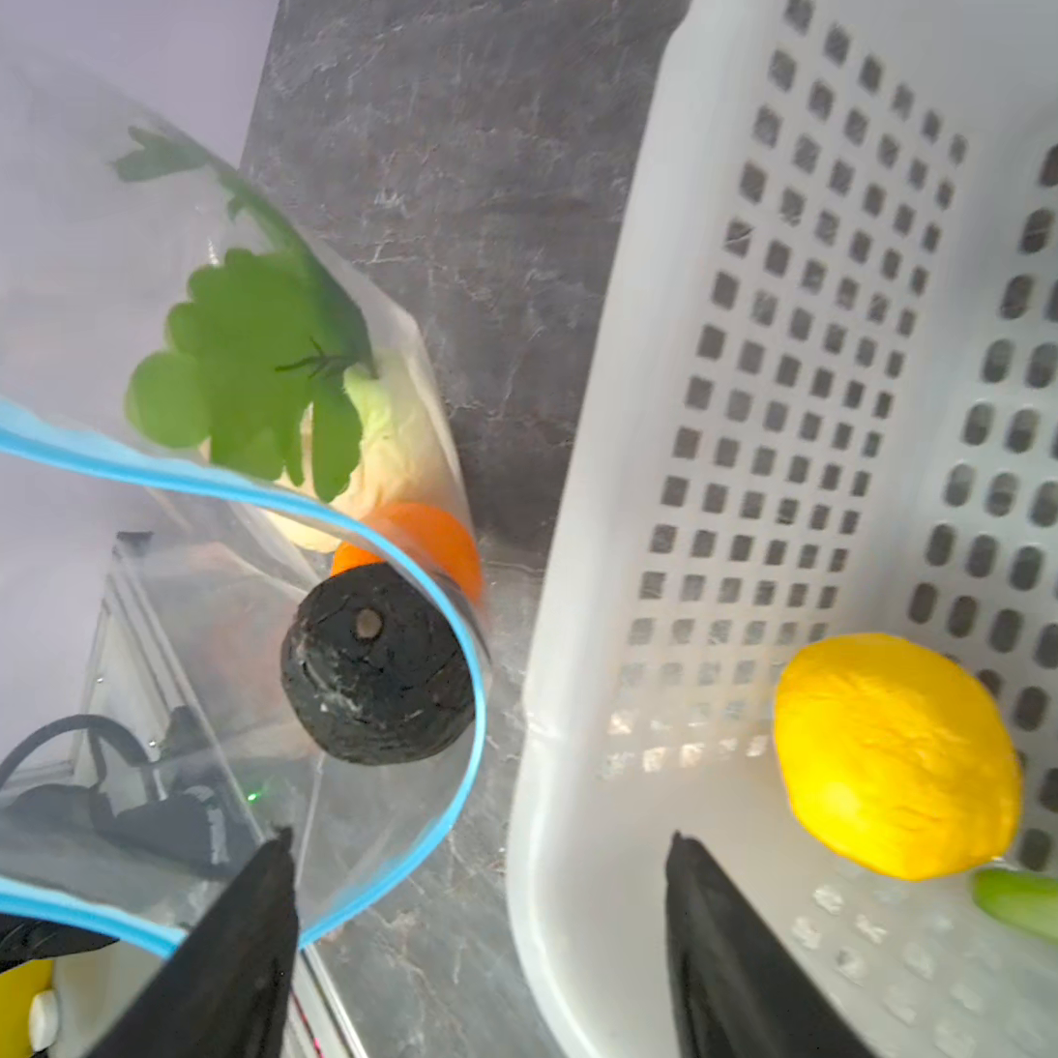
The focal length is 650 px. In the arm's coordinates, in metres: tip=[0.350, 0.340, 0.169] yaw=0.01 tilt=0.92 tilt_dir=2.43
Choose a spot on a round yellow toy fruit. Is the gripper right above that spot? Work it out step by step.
Round yellow toy fruit: at (896, 754)
Where the gripper would land: (759, 735)
Gap right in the picture ≈ 0.032 m
Gap up in the picture ≈ 0.004 m
Picture right, in the arm's axes = (cos(yaw), sin(yaw)) = (cos(0.01), sin(0.01)) = (1.000, 0.010)
Picture up, in the arm's axes = (-sin(yaw), cos(yaw)) = (-0.010, 1.000)
Move = gap right × picture right + gap up × picture up = 0.032 × (1.000, 0.010) + 0.004 × (-0.010, 1.000) = (0.032, 0.004) m
Target = tip + move = (0.350, 0.340) + (0.032, 0.004) = (0.382, 0.344) m
Distance to move = √(0.032² + 0.004²) = 0.032 m
Lined up (within 0.02 m)? 0.032 ≥ 0.02, so no
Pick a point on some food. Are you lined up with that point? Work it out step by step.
Food: at (374, 665)
Where the gripper would land: (759, 735)
Gap right in the picture ≈ -0.087 m
Gap up in the picture ≈ 0.015 m
Picture right, in the arm's axes = (cos(yaw), sin(yaw)) = (cos(0.01), sin(0.01)) = (1.000, 0.010)
Picture up, in the arm's axes = (-sin(yaw), cos(yaw)) = (-0.010, 1.000)
Move = gap right × picture right + gap up × picture up = -0.087 × (1.000, 0.010) + 0.015 × (-0.010, 1.000) = (-0.087, 0.014) m
Target = tip + move = (0.350, 0.340) + (-0.087, 0.014) = (0.263, 0.354) m
Distance to move = √((-0.087)² + 0.014²) = 0.088 m
Lined up (within 0.02 m)? 0.088 ≥ 0.02, so no
